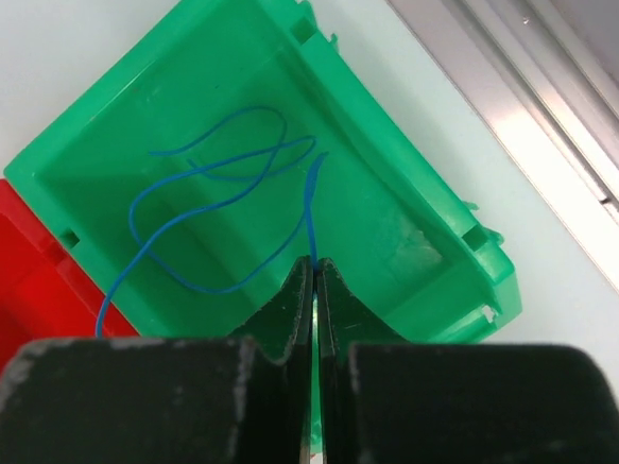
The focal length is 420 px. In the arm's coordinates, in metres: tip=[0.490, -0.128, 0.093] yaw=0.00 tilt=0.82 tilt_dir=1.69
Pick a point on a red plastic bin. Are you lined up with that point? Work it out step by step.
Red plastic bin: at (34, 293)
Where the gripper would land if lowered straight down: (334, 240)
Gap right in the image ≈ -0.173 m
Gap up in the image ≈ -0.032 m
Image right, in the arm's axes = (cos(yaw), sin(yaw)) = (cos(0.00), sin(0.00)) = (1.000, 0.000)
Image up, in the arm's axes = (-sin(yaw), cos(yaw)) = (0.000, 1.000)
Move = gap right · image right + gap up · image up = -0.173 · (1.000, 0.000) + (-0.032) · (0.000, 1.000) = (-0.173, -0.032) m
Target = tip + move = (0.490, -0.128) + (-0.173, -0.032) = (0.317, -0.160) m
Length of the move = √((-0.173)² + (-0.032)²) = 0.176 m
Lined up (within 0.02 m)? 0.176 ≥ 0.02, so no
